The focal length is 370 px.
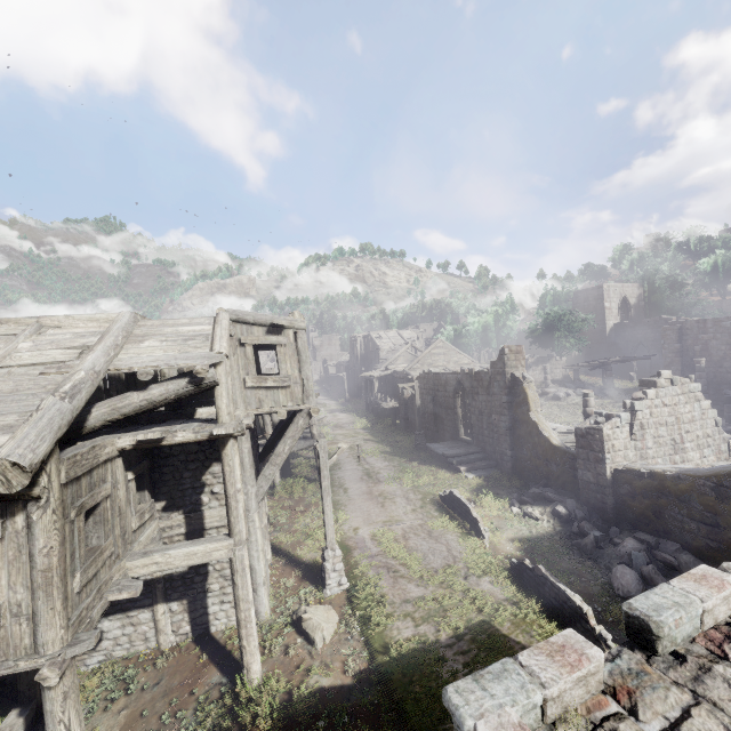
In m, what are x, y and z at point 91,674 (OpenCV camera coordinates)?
(-7.17, 8.10, 9.58)

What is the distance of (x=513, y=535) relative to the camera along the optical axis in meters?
14.1

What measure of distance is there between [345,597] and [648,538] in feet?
33.2

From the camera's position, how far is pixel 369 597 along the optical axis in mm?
11086

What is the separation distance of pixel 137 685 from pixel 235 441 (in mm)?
6754

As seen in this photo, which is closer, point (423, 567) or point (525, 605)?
point (525, 605)

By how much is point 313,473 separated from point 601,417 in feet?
50.9

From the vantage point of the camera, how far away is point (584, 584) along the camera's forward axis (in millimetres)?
11367

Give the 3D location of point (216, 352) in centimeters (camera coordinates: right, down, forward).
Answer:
(-353, -31, 866)

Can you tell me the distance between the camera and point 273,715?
320 inches

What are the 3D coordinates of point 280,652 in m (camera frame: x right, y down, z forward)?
(-2.26, 7.63, 9.71)

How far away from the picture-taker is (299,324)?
11.4 m

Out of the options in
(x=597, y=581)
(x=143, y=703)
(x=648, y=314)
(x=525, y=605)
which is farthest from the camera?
(x=648, y=314)

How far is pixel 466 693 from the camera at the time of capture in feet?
9.18

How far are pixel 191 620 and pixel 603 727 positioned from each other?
11.1 meters

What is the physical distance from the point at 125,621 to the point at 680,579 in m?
12.6

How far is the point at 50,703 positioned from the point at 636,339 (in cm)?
4830

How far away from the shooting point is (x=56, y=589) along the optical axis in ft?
18.8

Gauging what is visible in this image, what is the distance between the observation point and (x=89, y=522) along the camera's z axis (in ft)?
23.7

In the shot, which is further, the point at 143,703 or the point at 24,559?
the point at 143,703

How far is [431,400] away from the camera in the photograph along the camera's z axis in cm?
2748

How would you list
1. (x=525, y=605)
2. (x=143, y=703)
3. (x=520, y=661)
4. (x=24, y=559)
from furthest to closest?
(x=525, y=605), (x=143, y=703), (x=24, y=559), (x=520, y=661)

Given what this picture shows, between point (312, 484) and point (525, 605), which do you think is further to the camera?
point (312, 484)
